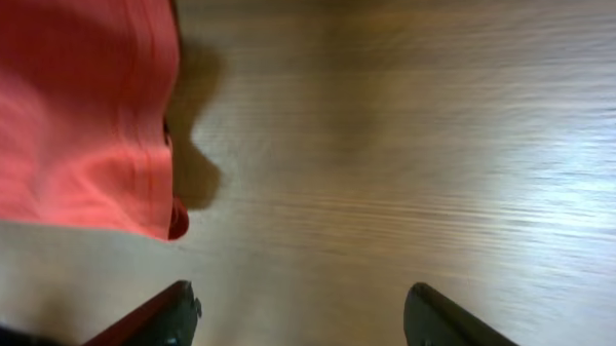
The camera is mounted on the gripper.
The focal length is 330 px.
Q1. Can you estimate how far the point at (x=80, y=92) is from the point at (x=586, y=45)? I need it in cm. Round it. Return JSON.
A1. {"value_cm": 17}

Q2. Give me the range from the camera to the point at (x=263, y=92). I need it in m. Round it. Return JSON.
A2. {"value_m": 0.12}

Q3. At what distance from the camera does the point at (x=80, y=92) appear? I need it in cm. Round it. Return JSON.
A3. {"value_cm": 13}

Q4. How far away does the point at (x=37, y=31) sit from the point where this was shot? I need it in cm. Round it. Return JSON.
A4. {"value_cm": 12}

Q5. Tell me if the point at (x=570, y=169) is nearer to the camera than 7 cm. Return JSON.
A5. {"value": false}

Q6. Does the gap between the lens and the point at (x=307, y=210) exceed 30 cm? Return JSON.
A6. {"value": false}

